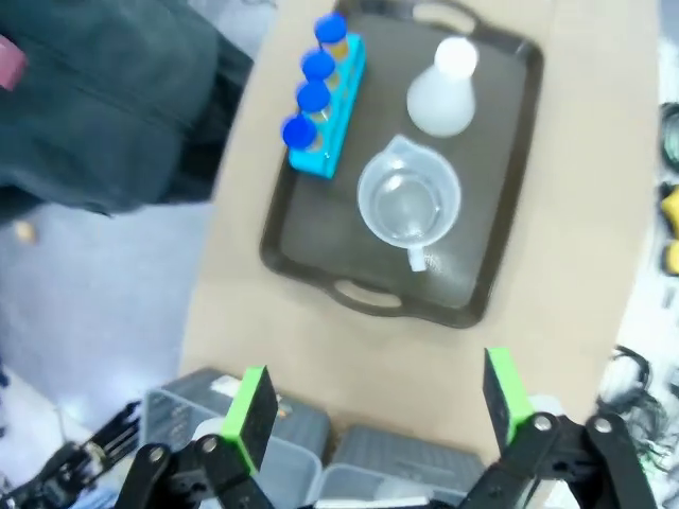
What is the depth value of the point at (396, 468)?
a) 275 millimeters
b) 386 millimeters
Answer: b
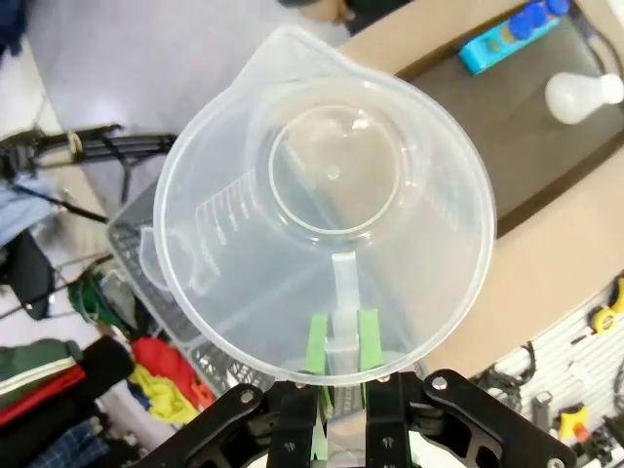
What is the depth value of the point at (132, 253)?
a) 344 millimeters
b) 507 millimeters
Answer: b
